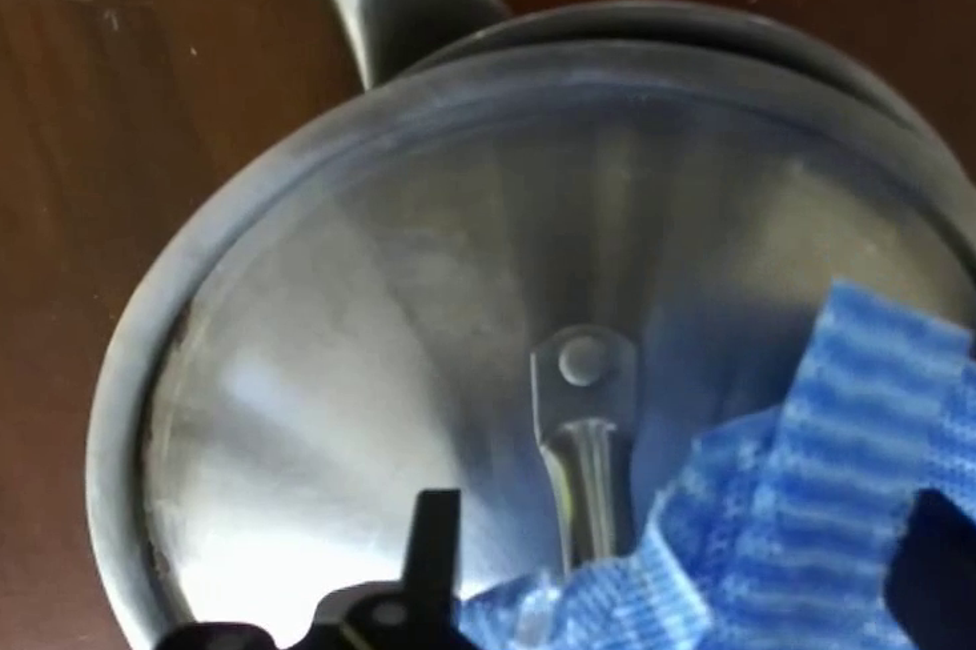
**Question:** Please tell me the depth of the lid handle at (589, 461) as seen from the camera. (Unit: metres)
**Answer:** Maybe 0.169 m.

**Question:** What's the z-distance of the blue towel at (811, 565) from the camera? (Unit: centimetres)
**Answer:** Depth: 15.7 cm.

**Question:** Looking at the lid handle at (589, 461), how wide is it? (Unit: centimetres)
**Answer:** Around 1.6 cm across.

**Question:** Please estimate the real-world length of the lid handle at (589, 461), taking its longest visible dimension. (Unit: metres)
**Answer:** Around 0.040 m, longest side.

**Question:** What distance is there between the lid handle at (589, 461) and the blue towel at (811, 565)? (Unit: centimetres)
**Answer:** Estimated: 4.0 cm.

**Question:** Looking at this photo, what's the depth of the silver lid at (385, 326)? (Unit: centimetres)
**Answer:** That's 17.3 cm.

